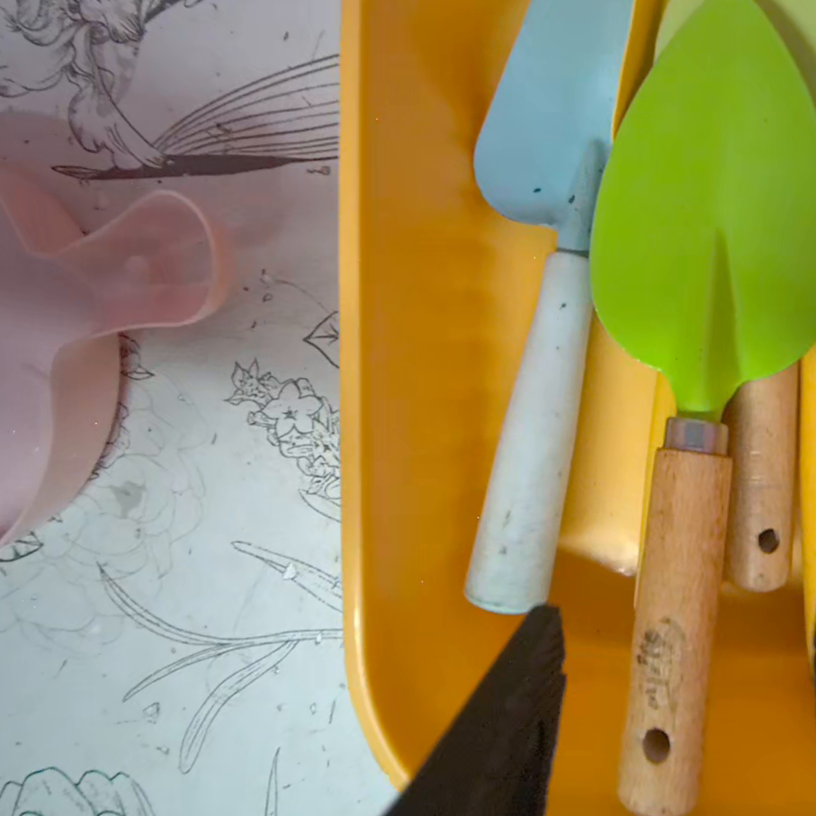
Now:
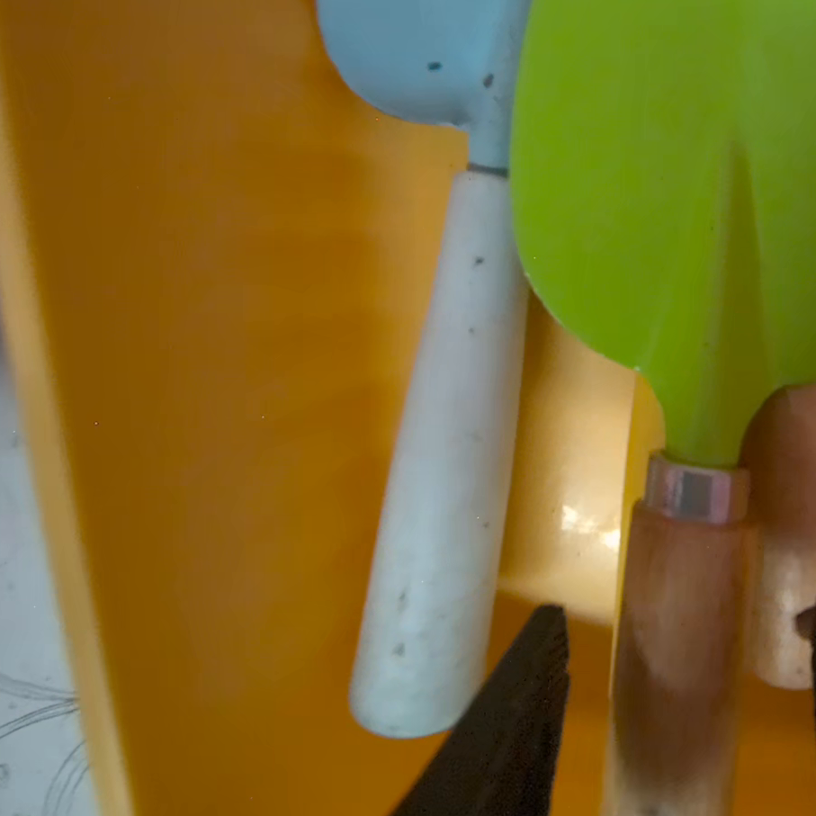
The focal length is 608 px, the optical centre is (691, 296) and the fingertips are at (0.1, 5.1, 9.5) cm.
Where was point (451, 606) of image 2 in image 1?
[537, 525]
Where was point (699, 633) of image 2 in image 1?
[696, 513]
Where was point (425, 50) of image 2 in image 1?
[533, 180]
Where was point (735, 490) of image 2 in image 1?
[719, 434]
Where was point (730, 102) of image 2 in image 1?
[717, 210]
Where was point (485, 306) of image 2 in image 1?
[566, 333]
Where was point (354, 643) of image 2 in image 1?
[470, 549]
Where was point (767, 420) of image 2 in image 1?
[739, 402]
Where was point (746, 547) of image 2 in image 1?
[725, 468]
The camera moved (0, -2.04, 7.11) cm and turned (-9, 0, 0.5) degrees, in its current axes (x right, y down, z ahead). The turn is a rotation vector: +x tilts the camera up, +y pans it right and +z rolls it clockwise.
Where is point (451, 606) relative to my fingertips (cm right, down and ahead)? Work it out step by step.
In image 1: (537, 525)
Lens distortion: small
Without the rotation = (537, 525) rotated by (9, 0, -0.5) degrees = (545, 422)
Shift in y = 422 - 606 = -184 px
Pixels from centre = 422 - 296 = 126 px
Depth = (focal length * move down - pixels from centre * move ahead) / shift = (608 * (-2.04) - 126 * 7.11) / (-184) = (-1240.32 - 895.86) / (-184) = -2136.18 / (-184) = 11.6 cm
Right of the camera ~ -4.6 cm
Down from the camera ~ 5.5 cm
Offset = (right, down, depth) - fingertips = (-4.6, 5.5, 11.6) - (0.1, 5.1, 9.5) = (-4.7, 0.4, 2.1) cm
Would the fingertips close on that exact spot? no
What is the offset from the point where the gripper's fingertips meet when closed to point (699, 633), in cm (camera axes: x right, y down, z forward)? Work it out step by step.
In image 1: (696, 513)
Lens distortion: small
Without the rotation = (696, 513) rotated by (9, 0, -0.5) degrees = (697, 410)
Shift in y = 410 - 633 = -223 px
Pixels from centre = 410 - 296 = 114 px
Depth = (focal length * move down - pixels from centre * move ahead) / shift = (608 * (-2.04) - 114 * 7.11) / (-223) = (-1240.32 - 810.54) / (-223) = -2050.86 / (-223) = 9.2 cm
Right of the camera ~ 0.1 cm
Down from the camera ~ 4.8 cm
Offset = (right, down, depth) - fingertips = (0.1, 4.8, 9.2) - (0.1, 5.1, 9.5) = (0.0, -0.3, -0.3) cm
Would the fingertips close on that exact spot? yes
